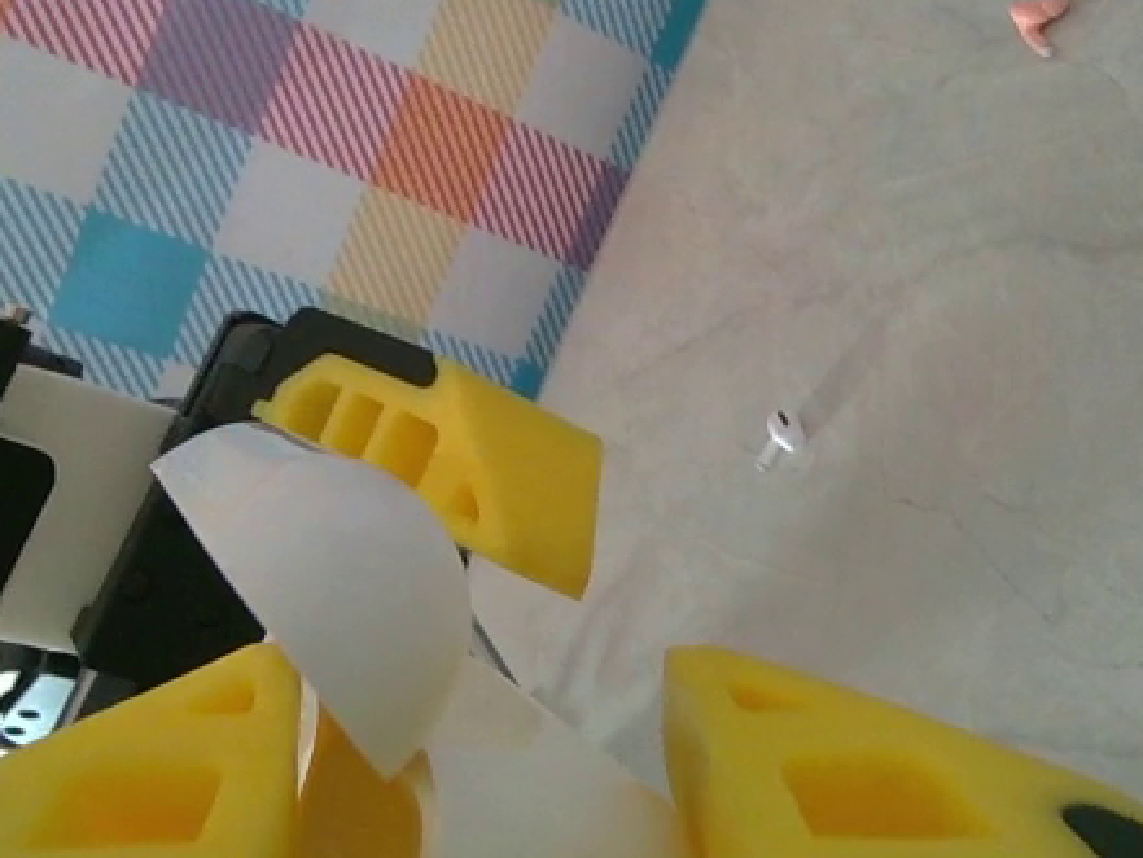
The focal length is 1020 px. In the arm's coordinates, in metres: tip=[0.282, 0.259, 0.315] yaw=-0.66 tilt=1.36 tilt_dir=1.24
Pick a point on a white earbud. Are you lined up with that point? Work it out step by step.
White earbud: at (789, 441)
Spot straight below the gripper: right of the picture
Error right in the picture ≈ -0.198 m
Error up in the picture ≈ 0.255 m
Picture right, in the arm's axes = (cos(yaw), sin(yaw)) = (cos(-0.66), sin(-0.66)) = (0.790, -0.613)
Picture up, in the arm's axes = (-sin(yaw), cos(yaw)) = (0.613, 0.790)
Move = error right × picture right + error up × picture up = -0.198 × (0.790, -0.613) + 0.255 × (0.613, 0.790) = (0.000, 0.323) m
Goal = tip + move = (0.282, 0.259) + (0.000, 0.323) = (0.282, 0.582) m
Distance to move = √(0.000² + 0.323²) = 0.323 m
Lined up (within 0.02 m)? 0.323 ≥ 0.02, so no
